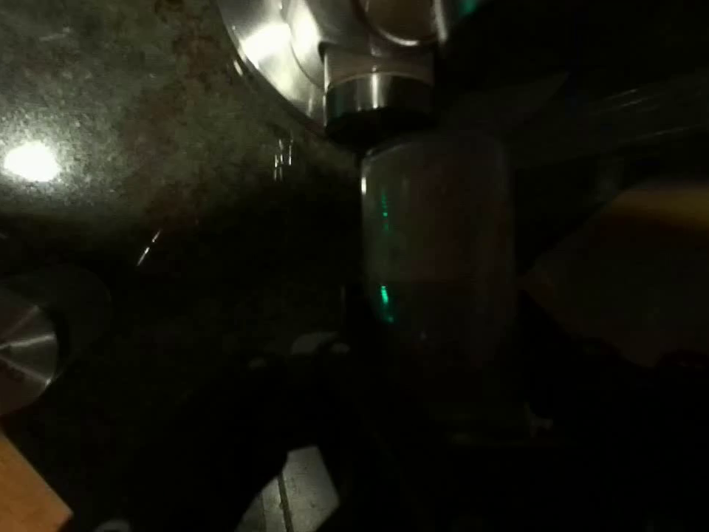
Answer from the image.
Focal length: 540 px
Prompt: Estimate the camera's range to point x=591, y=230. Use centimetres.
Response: Approximately 30 centimetres.

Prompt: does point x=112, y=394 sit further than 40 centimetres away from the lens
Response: No.

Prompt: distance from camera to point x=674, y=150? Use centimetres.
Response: Approximately 33 centimetres.

